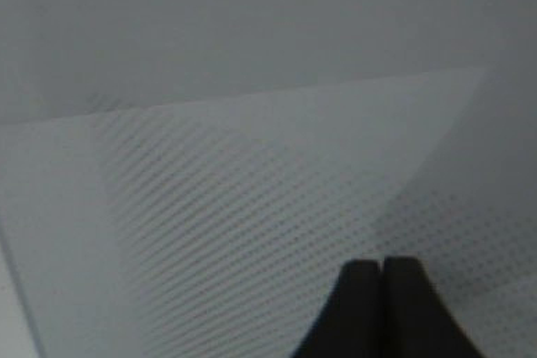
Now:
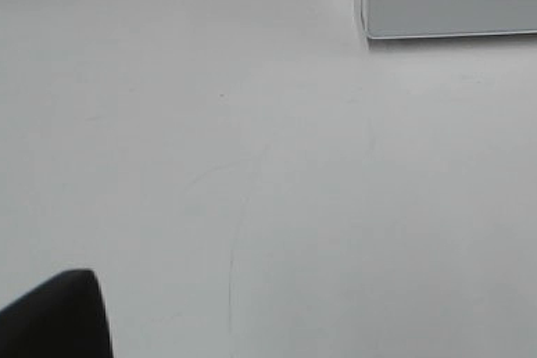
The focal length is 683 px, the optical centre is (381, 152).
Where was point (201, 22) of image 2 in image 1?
out of view
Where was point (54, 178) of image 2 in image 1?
out of view
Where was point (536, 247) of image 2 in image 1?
out of view
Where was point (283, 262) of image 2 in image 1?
out of view
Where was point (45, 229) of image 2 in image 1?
out of view
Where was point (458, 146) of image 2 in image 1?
out of view
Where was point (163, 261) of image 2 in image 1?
out of view
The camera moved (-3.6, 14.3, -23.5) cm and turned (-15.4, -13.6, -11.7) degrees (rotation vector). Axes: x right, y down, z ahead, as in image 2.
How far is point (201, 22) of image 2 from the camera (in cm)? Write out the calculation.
In image 1: out of view, so can't triangulate
Depth by eye ≈ 57.5 cm
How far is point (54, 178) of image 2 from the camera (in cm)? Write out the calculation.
In image 1: out of view, so can't triangulate
Depth by eye ≈ 46.7 cm
